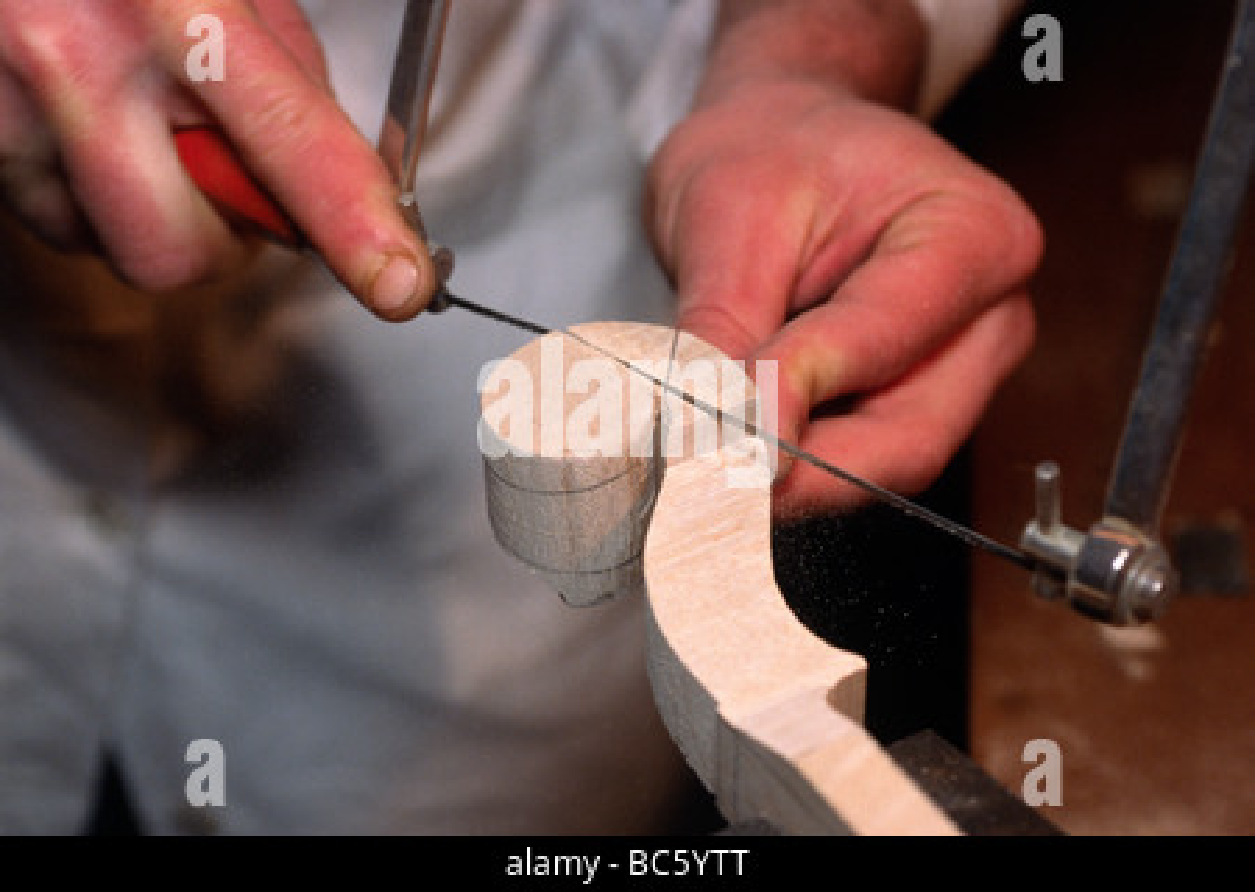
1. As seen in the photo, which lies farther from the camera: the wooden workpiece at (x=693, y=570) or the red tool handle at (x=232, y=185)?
the red tool handle
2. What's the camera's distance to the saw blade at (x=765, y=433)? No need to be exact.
40 centimeters
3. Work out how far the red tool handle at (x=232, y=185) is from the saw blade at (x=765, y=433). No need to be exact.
15 centimeters
